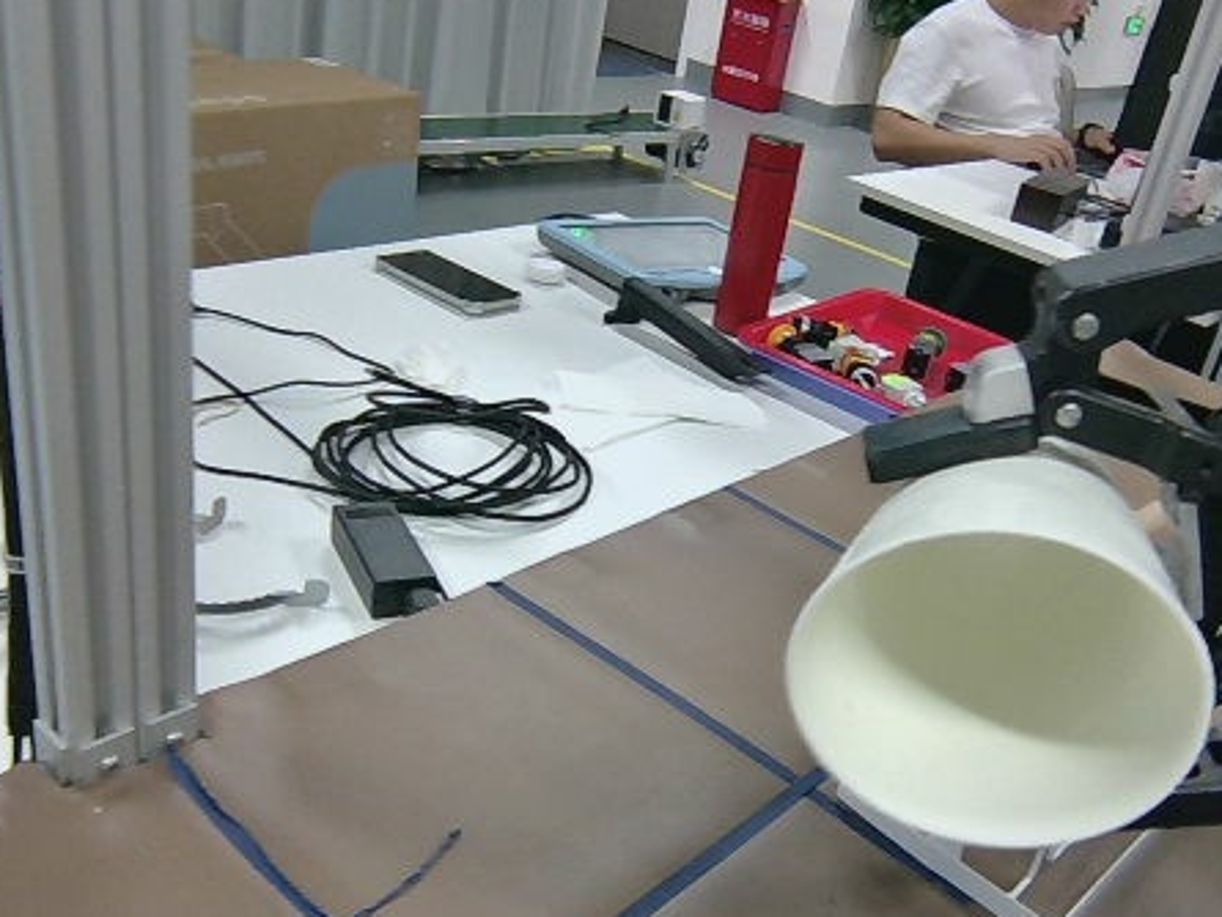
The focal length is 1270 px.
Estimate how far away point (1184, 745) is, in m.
0.285
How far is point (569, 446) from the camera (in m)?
1.119
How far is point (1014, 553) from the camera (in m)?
0.309
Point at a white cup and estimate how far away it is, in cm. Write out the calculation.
Position in the image: (989, 591)
Opposite edges: (901, 493), (1080, 836)
Size in pixels = sqrt((1080 - 901)**2 + (836 - 493)**2) = 387 px
Real size ~ 9.4 cm
Depth = focal length * real size / size in pixels = 1270 * 9.4 / 387 = 30.8 cm
